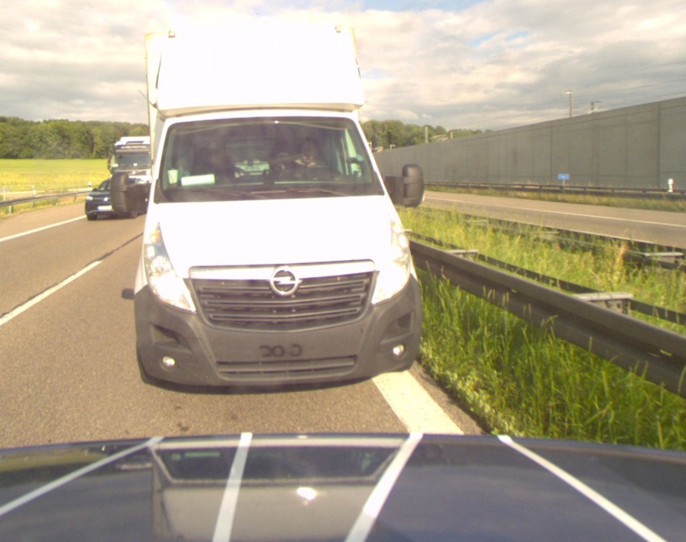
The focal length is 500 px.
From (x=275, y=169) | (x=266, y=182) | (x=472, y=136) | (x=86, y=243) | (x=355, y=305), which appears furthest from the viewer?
(x=472, y=136)

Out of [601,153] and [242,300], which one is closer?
[242,300]

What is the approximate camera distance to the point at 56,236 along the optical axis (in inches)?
544

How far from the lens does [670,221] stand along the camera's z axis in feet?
63.8

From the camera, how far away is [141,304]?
3.12 m

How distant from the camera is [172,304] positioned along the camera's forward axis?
2971 millimetres

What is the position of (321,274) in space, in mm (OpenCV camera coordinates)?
(-163, 16, 3166)

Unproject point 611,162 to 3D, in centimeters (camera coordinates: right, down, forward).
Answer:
(1721, -744, 3659)

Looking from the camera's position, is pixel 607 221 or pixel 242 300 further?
pixel 607 221

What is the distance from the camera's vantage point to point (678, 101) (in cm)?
3107

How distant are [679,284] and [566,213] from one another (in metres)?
18.4

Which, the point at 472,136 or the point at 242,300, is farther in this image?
the point at 472,136

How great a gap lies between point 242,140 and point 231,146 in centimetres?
11

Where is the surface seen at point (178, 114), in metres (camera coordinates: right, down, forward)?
(-1.41, -1.31, 3.96)

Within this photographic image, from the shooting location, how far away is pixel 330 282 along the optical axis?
10.4ft

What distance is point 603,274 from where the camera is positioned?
6219mm

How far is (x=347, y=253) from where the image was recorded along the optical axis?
333cm

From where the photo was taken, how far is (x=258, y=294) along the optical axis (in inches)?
119

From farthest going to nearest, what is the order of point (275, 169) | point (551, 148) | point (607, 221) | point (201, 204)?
point (551, 148) → point (607, 221) → point (275, 169) → point (201, 204)

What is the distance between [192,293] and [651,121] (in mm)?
36702

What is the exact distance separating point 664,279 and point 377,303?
3.88 meters

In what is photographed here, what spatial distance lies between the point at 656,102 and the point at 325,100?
3478 cm

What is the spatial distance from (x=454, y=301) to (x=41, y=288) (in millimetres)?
6173
